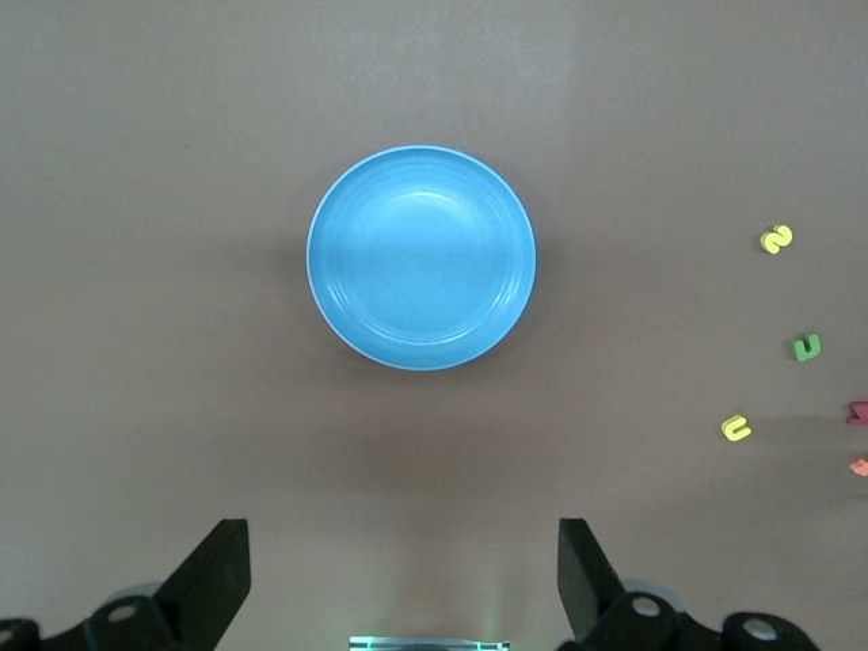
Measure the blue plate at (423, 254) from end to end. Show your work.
Physical size ≈ 19.7 cm
Opposite edges: (307, 257), (535, 257)
Size in pixels = 535 − 307 = 228 px
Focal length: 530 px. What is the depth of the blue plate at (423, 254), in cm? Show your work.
Depth = focal length × physical size ÷ size in pixels = 530 × 19.7 ÷ 228 = 45.8 cm
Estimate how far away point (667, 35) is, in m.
0.420
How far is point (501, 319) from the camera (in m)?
0.480
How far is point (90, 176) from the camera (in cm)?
44.7
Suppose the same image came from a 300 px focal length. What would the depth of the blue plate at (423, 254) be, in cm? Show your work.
Depth = focal length × physical size ÷ size in pixels = 300 × 19.7 ÷ 228 = 25.9 cm
